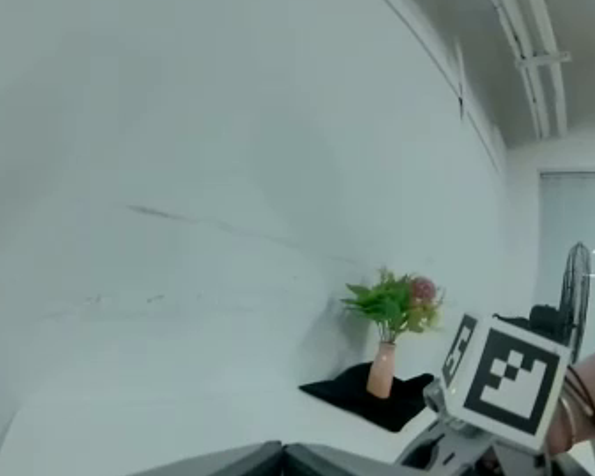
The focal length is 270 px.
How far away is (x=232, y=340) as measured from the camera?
44.9 centimetres

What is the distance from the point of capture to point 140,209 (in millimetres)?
377

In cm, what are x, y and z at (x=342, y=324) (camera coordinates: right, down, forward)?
(11.6, 21.4, 63.9)

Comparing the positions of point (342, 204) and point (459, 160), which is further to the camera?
point (459, 160)

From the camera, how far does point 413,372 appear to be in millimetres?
904

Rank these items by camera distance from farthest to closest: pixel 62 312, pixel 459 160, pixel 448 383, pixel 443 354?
pixel 459 160 > pixel 443 354 > pixel 62 312 > pixel 448 383

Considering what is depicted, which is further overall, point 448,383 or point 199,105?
point 199,105

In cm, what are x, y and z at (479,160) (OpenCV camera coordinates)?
(111.0, -53.4, 153.1)

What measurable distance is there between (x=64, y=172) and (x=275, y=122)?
1.268 feet

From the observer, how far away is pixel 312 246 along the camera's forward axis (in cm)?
58.8

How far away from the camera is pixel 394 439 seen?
33.8 cm

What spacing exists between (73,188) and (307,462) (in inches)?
17.01

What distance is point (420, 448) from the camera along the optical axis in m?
0.17

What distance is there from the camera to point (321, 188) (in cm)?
61.8

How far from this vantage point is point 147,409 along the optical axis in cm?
32.0

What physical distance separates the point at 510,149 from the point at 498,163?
532mm

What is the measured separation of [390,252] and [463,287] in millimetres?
768

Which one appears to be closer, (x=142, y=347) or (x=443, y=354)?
(x=142, y=347)

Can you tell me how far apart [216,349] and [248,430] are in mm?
157

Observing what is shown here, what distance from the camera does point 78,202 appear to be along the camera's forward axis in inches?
12.67

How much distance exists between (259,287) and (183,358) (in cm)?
19.0

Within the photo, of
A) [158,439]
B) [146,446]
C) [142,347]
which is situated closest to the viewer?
[146,446]

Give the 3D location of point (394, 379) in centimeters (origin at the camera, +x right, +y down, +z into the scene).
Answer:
(27.8, 38.4, 64.9)
